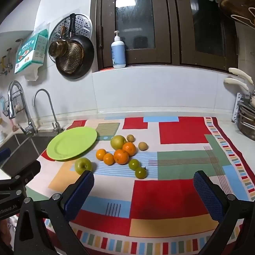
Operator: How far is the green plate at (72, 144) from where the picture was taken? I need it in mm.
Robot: The depth is 411 millimeters.
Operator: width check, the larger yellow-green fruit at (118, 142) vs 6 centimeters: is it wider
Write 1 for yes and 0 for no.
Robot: 0
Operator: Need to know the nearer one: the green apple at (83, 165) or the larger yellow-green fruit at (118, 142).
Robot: The green apple is in front.
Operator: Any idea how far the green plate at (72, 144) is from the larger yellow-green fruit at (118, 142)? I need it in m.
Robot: Roughly 0.209 meters in a straight line.
